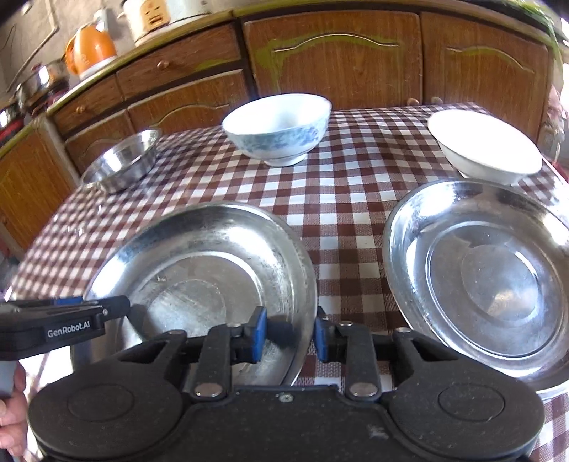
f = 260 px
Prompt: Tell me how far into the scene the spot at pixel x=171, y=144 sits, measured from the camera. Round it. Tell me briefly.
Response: Looking through the camera, the spot at pixel x=171, y=144 is about 46 cm away.

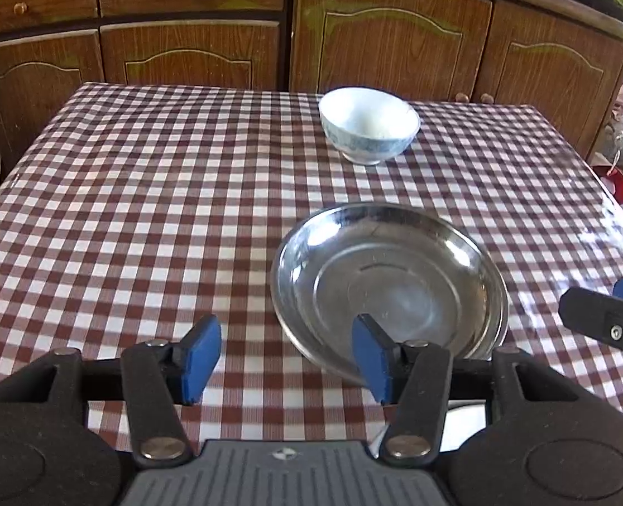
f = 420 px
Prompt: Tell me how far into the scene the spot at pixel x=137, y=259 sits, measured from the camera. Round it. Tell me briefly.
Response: Looking through the camera, the spot at pixel x=137, y=259 is about 38 cm away.

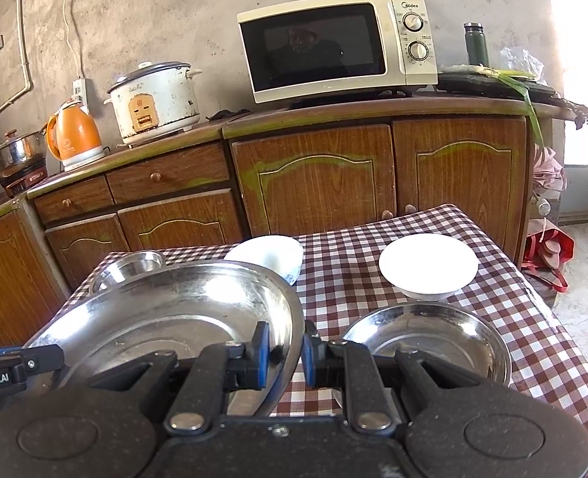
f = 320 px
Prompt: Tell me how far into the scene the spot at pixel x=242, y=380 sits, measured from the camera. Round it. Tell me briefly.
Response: Looking through the camera, the spot at pixel x=242, y=380 is about 9 cm away.

